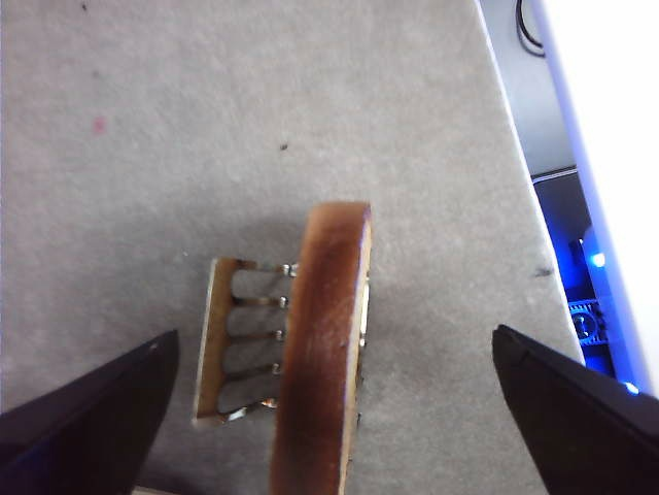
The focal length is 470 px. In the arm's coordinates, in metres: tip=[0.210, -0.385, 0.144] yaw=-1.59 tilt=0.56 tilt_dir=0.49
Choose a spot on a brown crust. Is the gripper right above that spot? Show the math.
Brown crust: at (330, 258)
Going straight down, the gripper lands at: (407, 325)
Offset right in the image ~ 0.000 m
Offset up in the image ~ 0.024 m
Image right, in the arm's axes = (cos(yaw), sin(yaw)) = (cos(-1.59), sin(-1.59)) = (-0.019, -1.000)
Image up, in the arm's axes = (-sin(yaw), cos(yaw)) = (1.000, -0.019)
Move = offset right * image right + offset up * image up = 0.000 * (-0.019, -1.000) + 0.024 * (1.000, -0.019) = (0.024, 0.000) m
Target = tip + move = (0.210, -0.385) + (0.024, 0.000) = (0.234, -0.385) m
Distance to move = sqrt(0.024**2 + 0.000**2) = 0.024 m
Lined up (within 0.02 m)? 0.024 >= 0.02, so no
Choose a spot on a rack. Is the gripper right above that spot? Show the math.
Rack: at (221, 340)
Going straight down, the gripper lands at: (407, 325)
Offset right in the image ~ -0.082 m
Offset up in the image ~ -0.006 m
Image right, in the arm's axes = (cos(yaw), sin(yaw)) = (cos(-1.59), sin(-1.59)) = (-0.019, -1.000)
Image up, in the arm's axes = (-sin(yaw), cos(yaw)) = (1.000, -0.019)
Move = offset right * image right + offset up * image up = -0.082 * (-0.019, -1.000) + (-0.006) * (1.000, -0.019) = (-0.004, 0.082) m
Target = tip + move = (0.210, -0.385) + (-0.004, 0.082) = (0.206, -0.303) m
Distance to move = sqrt((-0.004)**2 + 0.082**2) = 0.082 m
Lined up (within 0.02 m)? 0.082 >= 0.02, so no
